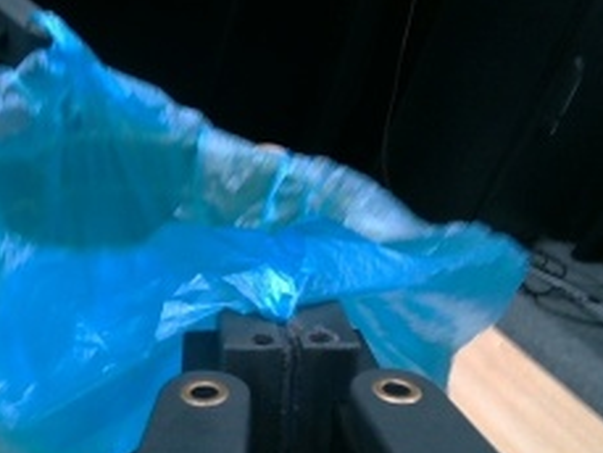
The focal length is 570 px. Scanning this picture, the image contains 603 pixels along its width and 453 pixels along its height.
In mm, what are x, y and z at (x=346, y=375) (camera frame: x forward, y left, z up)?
(81, -6, -21)

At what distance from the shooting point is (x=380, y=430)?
0.210ft

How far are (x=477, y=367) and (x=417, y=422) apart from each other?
1.655ft

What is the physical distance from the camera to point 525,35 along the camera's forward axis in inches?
60.71

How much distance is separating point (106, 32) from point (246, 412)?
1437 mm

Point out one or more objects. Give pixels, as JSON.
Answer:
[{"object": "bag", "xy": [53, 238]}]

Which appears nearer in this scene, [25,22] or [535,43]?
[25,22]

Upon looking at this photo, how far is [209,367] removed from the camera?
8.6cm

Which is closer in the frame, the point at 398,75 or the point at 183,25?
the point at 183,25

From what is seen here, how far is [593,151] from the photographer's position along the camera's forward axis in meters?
2.009

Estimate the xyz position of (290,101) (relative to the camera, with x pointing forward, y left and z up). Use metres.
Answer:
(1.758, 0.038, 0.375)

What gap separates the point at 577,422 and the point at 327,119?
52.62 inches

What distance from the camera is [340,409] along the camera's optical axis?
0.253 ft

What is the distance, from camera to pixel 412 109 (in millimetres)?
1688

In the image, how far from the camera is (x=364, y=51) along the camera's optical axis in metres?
1.670

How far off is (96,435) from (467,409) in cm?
43.6

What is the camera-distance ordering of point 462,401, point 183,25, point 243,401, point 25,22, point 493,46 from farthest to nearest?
point 493,46
point 183,25
point 462,401
point 25,22
point 243,401

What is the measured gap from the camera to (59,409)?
0.321 feet
